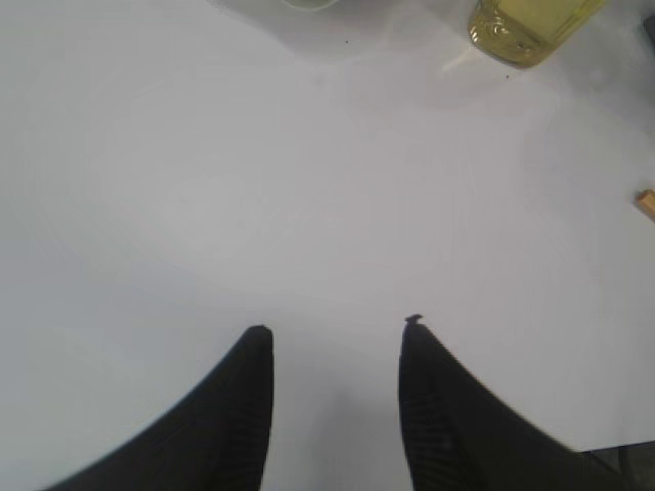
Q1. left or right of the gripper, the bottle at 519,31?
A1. Pretty sure it's right.

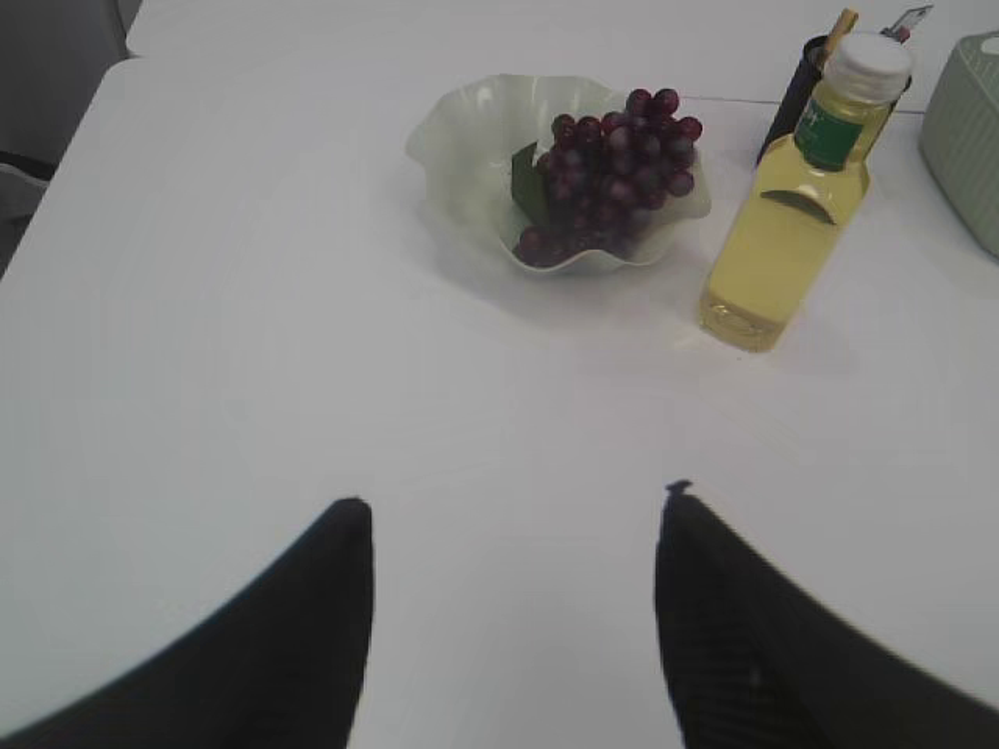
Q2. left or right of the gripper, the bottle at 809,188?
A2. Pretty sure it's right.

